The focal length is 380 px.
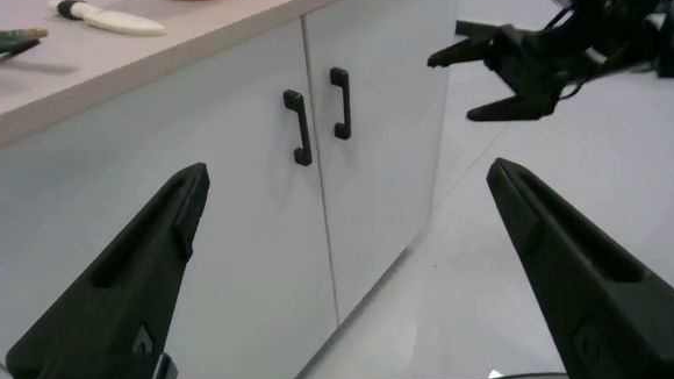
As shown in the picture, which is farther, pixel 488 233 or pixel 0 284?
pixel 488 233

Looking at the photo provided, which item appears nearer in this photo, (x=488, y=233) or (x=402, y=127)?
(x=402, y=127)

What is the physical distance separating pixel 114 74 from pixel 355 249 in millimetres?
553

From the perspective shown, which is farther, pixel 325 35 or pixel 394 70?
pixel 394 70

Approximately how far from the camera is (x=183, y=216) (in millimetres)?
103

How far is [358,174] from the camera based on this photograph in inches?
26.44

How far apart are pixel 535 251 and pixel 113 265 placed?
0.351ft

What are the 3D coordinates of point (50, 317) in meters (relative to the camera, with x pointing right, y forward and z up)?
(-0.055, 0.070, -0.025)

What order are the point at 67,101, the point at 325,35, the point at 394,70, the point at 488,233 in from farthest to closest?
1. the point at 488,233
2. the point at 394,70
3. the point at 325,35
4. the point at 67,101

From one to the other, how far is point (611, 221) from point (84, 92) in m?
1.36

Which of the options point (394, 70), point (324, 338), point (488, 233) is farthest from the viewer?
point (488, 233)

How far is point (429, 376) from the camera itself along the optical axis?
33.16 inches

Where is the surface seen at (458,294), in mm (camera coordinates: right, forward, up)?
(316, 999, -277)

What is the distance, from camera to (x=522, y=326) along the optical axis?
92.2 centimetres

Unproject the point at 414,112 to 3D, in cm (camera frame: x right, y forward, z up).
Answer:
(14.9, 75.0, 15.1)

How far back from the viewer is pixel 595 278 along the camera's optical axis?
81 mm

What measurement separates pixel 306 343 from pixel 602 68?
647 millimetres

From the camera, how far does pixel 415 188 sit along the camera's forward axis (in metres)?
0.90

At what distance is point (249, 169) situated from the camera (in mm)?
463

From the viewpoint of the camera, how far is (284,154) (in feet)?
1.65

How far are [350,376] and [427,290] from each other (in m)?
0.31

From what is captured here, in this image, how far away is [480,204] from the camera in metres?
1.25

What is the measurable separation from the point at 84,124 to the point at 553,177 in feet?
4.58
